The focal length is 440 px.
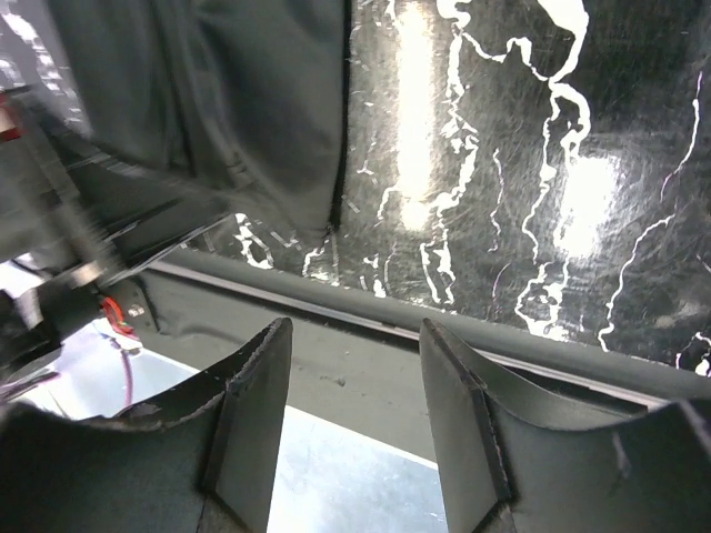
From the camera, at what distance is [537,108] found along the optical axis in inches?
7.96

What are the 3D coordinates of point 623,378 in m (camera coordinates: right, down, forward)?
(0.161, 0.065, 0.262)

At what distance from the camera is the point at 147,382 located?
0.573 meters

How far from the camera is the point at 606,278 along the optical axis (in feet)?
0.750

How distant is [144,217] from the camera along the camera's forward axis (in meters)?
0.242

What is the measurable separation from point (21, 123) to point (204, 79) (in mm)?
117

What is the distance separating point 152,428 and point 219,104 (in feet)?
0.892

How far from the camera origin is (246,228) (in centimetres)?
33.6

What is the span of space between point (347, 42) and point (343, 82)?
2.0cm

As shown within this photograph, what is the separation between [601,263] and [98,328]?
1.903 feet

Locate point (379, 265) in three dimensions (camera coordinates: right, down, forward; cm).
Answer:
(1.3, -0.4, 29.5)

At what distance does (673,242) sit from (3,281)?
751mm

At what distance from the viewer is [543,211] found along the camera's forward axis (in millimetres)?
225

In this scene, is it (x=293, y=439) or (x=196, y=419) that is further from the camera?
(x=293, y=439)

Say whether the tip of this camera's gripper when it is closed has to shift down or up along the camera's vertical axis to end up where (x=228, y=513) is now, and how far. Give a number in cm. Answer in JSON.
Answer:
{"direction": "down", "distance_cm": 2.5}

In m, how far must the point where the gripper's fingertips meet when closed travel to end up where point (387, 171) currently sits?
0.133

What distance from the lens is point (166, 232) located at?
0.256 metres

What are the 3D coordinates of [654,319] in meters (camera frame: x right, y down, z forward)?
(0.156, 0.025, 0.228)

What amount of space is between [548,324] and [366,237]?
0.409 ft

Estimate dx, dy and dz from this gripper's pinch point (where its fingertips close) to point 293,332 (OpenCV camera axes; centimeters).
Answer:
(-5.5, 3.3, 22.5)

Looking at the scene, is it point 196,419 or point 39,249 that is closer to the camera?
point 196,419

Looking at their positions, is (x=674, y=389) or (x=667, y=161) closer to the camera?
(x=667, y=161)

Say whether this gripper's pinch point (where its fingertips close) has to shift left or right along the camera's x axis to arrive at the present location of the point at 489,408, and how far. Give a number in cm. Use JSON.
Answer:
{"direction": "right", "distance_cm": 2.5}

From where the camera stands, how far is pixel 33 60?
1.141 feet

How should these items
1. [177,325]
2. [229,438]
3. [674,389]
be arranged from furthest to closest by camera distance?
[177,325] > [674,389] > [229,438]

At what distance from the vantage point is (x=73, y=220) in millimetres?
215

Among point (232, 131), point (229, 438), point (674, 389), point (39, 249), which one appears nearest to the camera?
point (229, 438)
